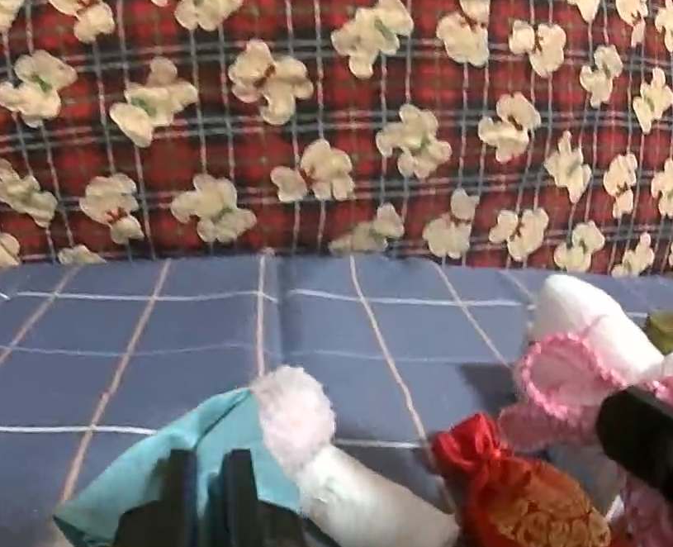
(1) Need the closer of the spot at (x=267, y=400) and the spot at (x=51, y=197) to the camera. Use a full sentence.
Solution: Between the spot at (x=267, y=400) and the spot at (x=51, y=197), the one that comes first in depth is the spot at (x=267, y=400).
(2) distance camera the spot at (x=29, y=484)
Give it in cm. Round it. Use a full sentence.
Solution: The spot at (x=29, y=484) appears at a camera distance of 19 cm.
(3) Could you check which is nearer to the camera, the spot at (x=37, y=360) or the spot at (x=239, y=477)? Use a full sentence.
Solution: In this photo, of the spot at (x=37, y=360) and the spot at (x=239, y=477), the one closer to the camera is the spot at (x=239, y=477).
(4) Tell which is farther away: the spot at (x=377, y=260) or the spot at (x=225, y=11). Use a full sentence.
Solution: Ranking the spot at (x=377, y=260) and the spot at (x=225, y=11) by depth, the farther comes out as the spot at (x=377, y=260).
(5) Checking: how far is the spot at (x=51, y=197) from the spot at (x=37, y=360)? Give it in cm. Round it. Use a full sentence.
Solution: The distance from the spot at (x=51, y=197) to the spot at (x=37, y=360) is 20 cm.
